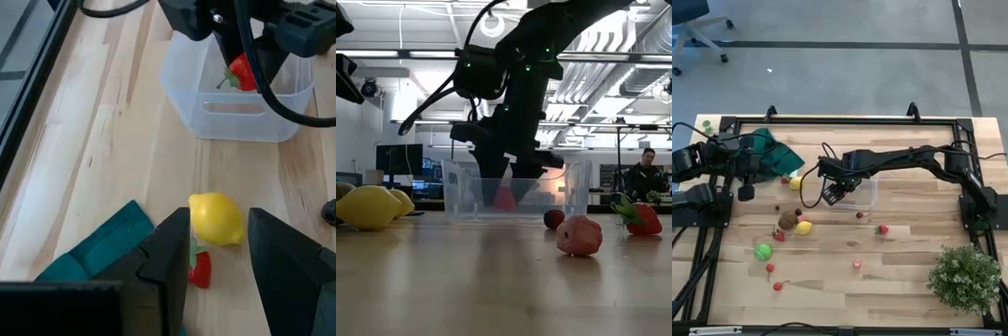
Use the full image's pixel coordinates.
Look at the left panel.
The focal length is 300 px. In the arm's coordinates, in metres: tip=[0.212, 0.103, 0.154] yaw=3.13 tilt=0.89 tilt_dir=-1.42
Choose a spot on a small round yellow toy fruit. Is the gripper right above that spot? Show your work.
Small round yellow toy fruit: at (217, 217)
Going straight down, the gripper lands at: (250, 293)
Error right in the picture ≈ -0.022 m
Error up in the picture ≈ 0.057 m
Picture right, in the arm's axes = (cos(yaw), sin(yaw)) = (cos(3.13), sin(3.13)) = (-1.000, 0.012)
Picture up, in the arm's axes = (-sin(yaw), cos(yaw)) = (-0.012, -1.000)
Move = error right × picture right + error up × picture up = -0.022 × (-1.000, 0.012) + 0.057 × (-0.012, -1.000) = (0.021, -0.057) m
New position = tip + move = (0.212, 0.103) + (0.021, -0.057) = (0.233, 0.046) m
Length of the move = √(0.021² + (-0.057)²) = 0.061 m
Lined up (within 0.02 m)? 0.061 ≥ 0.02, so no
